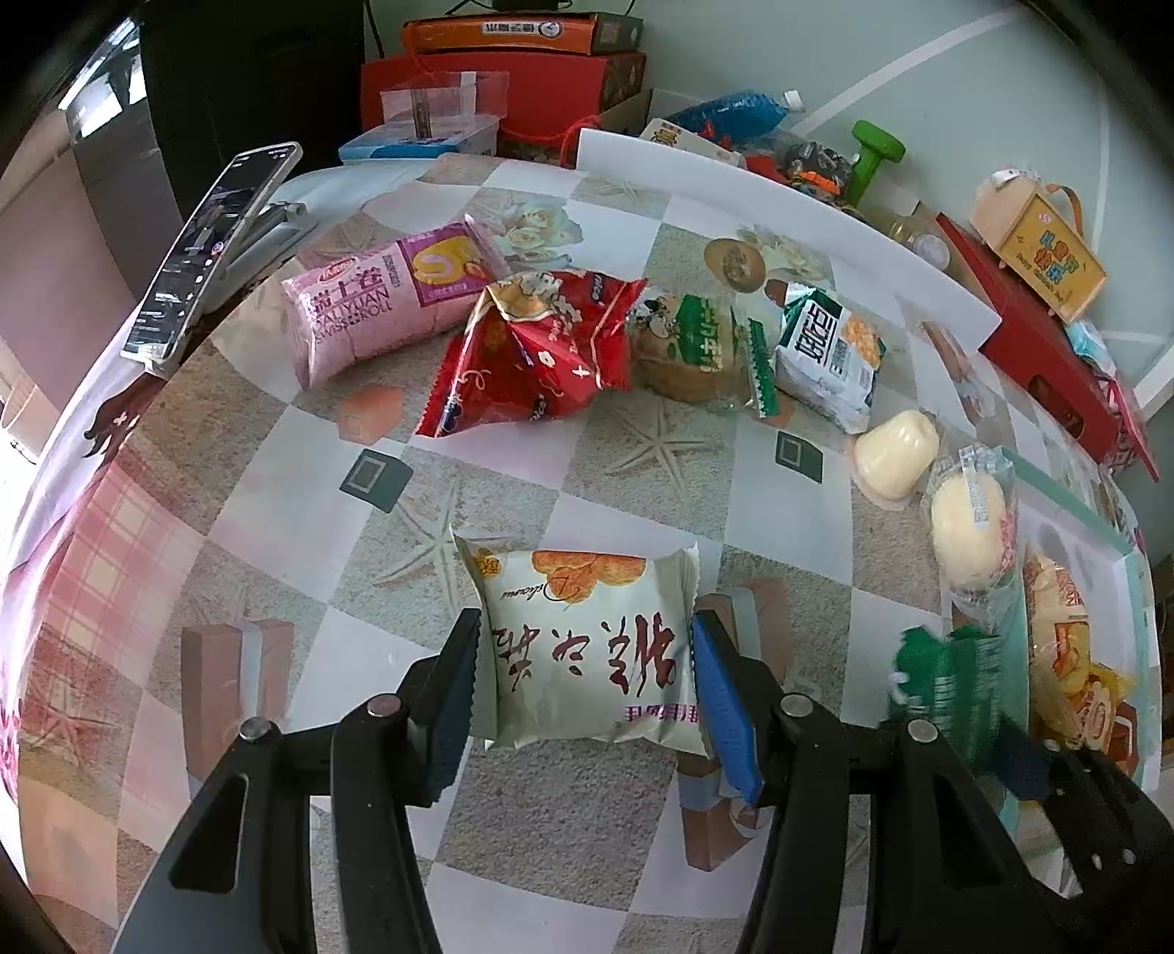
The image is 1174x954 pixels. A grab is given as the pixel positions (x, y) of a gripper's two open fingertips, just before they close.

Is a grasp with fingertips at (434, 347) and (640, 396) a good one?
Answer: Yes

